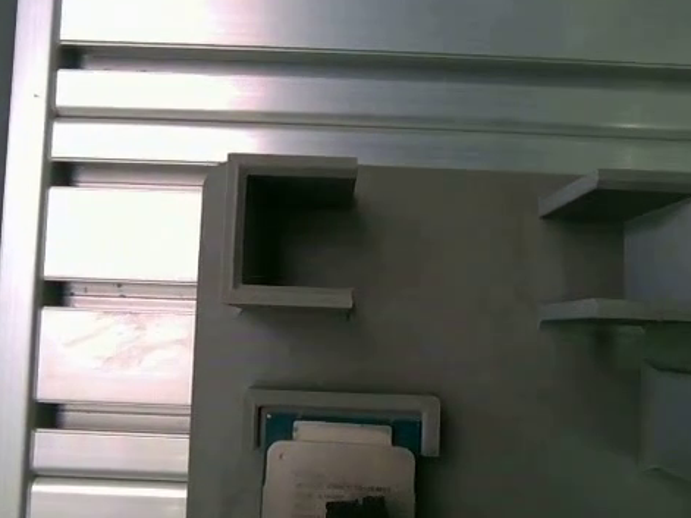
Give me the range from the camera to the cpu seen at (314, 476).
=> Roughly 0.162 metres
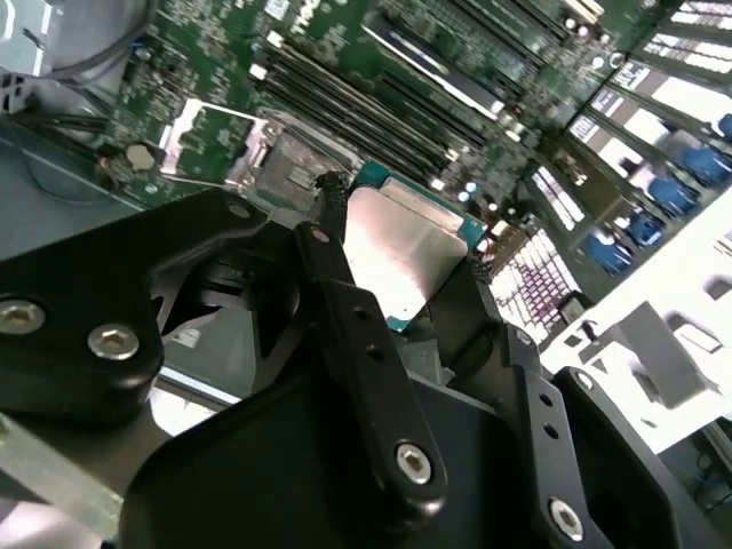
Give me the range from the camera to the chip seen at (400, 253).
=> Roughly 0.147 metres
